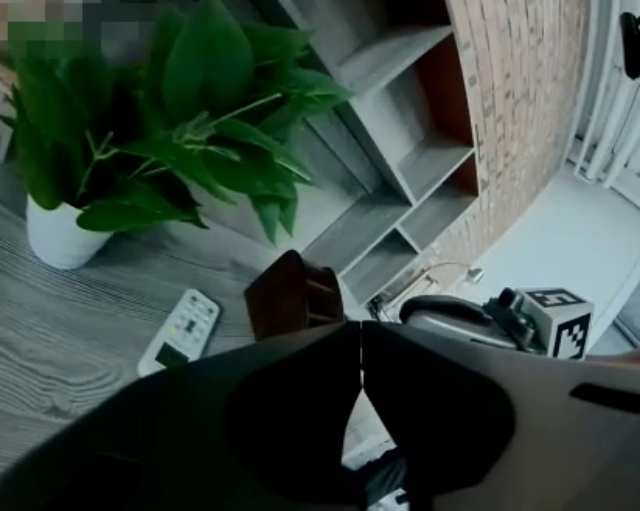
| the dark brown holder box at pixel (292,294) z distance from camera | 339 mm |
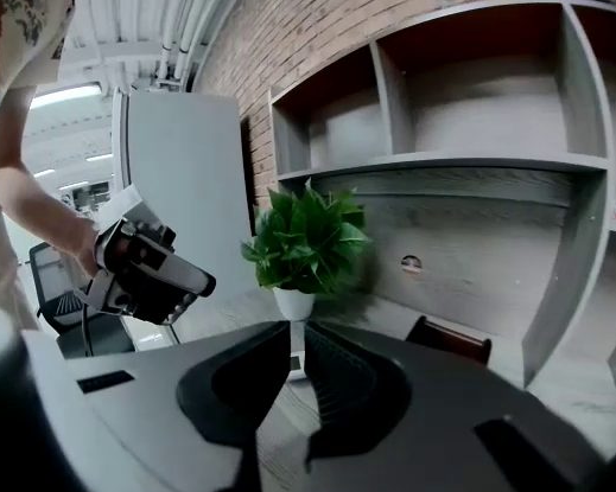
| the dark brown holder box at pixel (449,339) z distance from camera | 193 mm |
